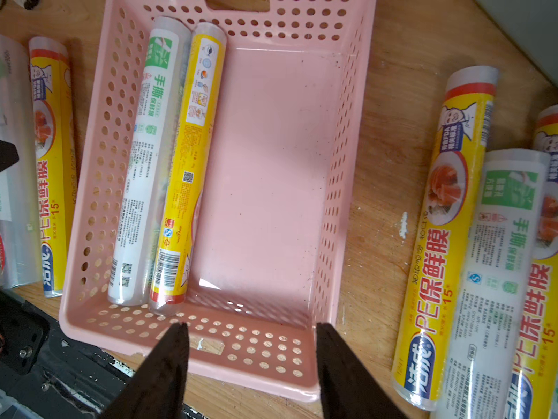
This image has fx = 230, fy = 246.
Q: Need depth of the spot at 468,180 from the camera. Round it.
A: Estimated at 24 cm.
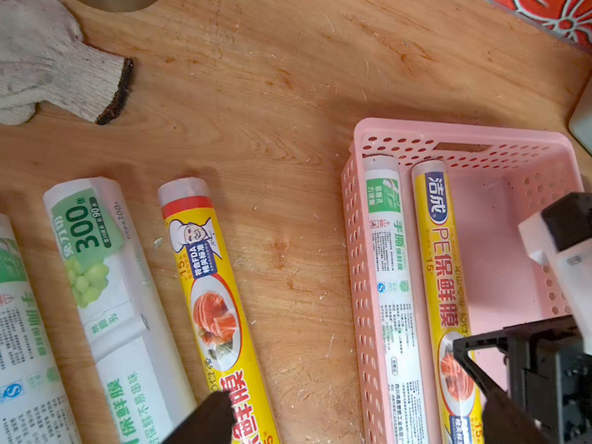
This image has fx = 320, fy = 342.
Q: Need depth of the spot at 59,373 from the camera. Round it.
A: Estimated at 28 cm.
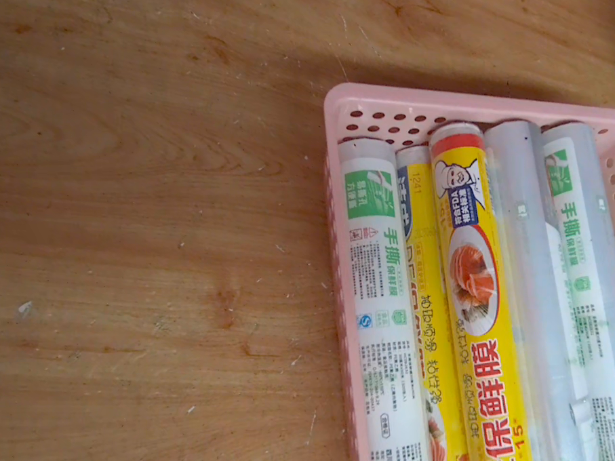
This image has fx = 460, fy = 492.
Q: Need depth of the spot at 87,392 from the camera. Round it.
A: Estimated at 31 cm.
